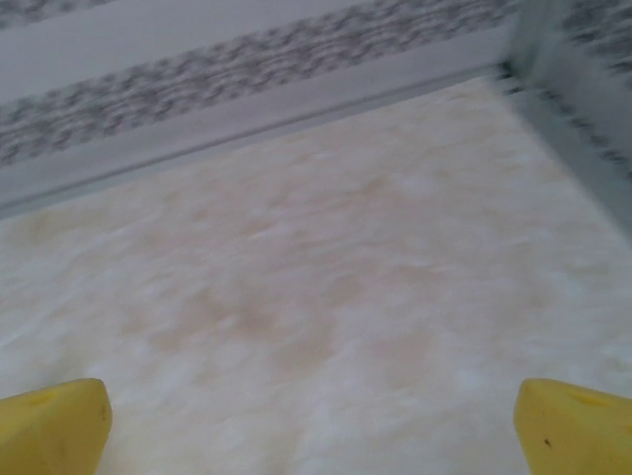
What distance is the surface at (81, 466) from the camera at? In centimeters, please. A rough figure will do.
8 cm
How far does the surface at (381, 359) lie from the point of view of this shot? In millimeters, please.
333 mm
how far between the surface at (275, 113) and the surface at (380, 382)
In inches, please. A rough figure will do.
14 in
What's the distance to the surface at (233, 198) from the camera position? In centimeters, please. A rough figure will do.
45 cm
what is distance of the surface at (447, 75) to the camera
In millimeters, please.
564 mm
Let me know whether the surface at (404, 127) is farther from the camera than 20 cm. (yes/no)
yes
